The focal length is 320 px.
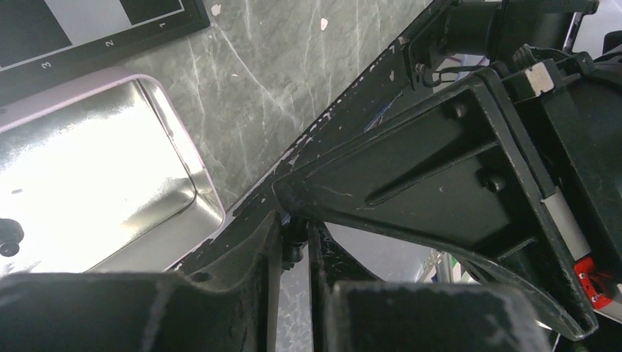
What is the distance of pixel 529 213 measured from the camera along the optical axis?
10.7cm

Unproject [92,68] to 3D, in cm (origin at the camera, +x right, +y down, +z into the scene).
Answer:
(-12.0, -6.0, 17.2)

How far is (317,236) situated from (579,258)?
3.67 inches

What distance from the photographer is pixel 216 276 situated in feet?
0.234

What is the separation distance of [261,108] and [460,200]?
19.7 centimetres

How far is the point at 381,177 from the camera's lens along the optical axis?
0.386ft

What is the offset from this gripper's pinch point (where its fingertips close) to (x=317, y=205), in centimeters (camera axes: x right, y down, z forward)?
(0.9, -0.7, -2.9)

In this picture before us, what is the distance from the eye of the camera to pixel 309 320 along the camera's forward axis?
422 millimetres

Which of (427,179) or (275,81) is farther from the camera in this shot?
(275,81)

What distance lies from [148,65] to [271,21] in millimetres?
103

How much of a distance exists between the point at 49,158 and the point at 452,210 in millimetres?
216

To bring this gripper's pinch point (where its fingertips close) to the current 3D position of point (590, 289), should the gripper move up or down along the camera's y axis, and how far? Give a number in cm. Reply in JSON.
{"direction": "down", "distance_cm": 2.2}

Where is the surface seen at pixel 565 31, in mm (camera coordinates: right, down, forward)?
(257, -147, 316)

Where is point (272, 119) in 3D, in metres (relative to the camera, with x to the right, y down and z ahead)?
(-0.034, -0.052, 0.286)

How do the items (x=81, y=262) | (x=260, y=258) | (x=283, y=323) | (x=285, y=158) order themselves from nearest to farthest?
(x=260, y=258), (x=81, y=262), (x=285, y=158), (x=283, y=323)

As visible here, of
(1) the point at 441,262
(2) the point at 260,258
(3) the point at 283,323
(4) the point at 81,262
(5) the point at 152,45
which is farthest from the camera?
(1) the point at 441,262

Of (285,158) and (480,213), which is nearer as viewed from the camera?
(480,213)

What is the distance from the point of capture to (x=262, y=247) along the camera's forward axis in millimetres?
96

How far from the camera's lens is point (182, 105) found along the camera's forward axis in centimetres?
22.6

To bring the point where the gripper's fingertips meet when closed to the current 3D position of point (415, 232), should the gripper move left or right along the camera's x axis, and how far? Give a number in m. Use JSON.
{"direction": "right", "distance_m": 0.045}

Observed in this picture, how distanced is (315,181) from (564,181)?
0.086 metres

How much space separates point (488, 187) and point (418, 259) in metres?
0.584

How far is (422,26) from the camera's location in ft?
1.268

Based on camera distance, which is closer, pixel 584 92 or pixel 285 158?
pixel 584 92

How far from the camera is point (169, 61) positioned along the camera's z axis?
0.211 metres

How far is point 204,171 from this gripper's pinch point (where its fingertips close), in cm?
8.8

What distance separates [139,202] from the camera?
227 millimetres
